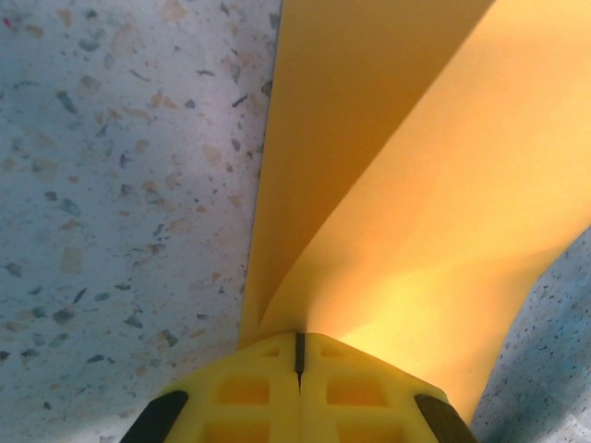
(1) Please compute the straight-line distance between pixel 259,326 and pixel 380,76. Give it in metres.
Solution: Around 0.06m, point to point.
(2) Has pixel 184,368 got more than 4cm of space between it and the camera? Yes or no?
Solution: Yes
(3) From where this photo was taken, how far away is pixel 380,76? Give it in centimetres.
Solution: Close to 8cm.
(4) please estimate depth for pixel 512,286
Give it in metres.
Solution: Its depth is about 0.13m.
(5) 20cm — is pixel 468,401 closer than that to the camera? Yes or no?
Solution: Yes
